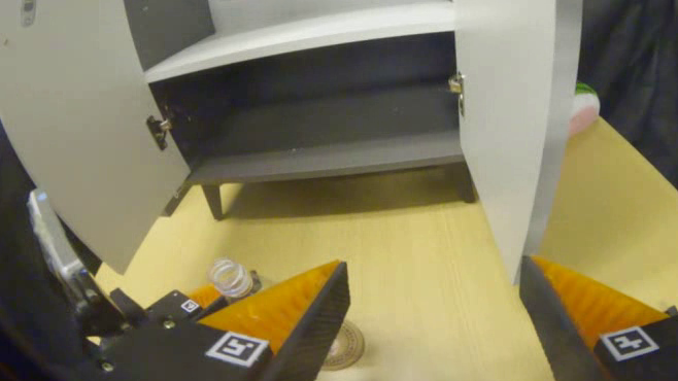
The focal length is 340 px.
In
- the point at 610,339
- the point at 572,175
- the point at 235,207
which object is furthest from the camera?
the point at 235,207

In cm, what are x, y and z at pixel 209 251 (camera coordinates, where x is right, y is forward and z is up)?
(-25.9, 60.6, -14.3)

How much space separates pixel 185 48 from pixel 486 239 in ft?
2.148

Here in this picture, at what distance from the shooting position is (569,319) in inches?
3.34

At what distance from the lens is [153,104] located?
1.570 ft

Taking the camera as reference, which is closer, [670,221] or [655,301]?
[655,301]

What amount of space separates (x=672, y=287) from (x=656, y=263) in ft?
0.185

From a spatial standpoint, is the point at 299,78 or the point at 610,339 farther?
the point at 299,78

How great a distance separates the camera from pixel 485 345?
0.341 m

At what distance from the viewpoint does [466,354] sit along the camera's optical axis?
342mm

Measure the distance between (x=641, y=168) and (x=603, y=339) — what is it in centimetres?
61.3

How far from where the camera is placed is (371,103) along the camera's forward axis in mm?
649

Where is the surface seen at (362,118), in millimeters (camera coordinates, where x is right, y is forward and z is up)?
(43, 618, 155)

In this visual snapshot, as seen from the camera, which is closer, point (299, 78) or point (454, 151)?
point (454, 151)

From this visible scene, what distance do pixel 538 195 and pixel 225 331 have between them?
18.6 cm

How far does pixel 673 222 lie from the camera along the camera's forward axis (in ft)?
1.070

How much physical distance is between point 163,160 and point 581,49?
0.964 meters

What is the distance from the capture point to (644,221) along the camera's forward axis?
14.09 inches

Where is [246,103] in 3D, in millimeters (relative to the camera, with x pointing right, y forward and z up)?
(-239, 776, 230)

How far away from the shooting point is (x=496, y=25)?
0.185m

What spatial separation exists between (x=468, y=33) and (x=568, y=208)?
1.214ft

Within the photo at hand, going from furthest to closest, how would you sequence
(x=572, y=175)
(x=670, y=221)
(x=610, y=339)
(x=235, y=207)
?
(x=235, y=207) > (x=572, y=175) > (x=670, y=221) > (x=610, y=339)

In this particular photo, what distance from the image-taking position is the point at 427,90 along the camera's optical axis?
642 millimetres
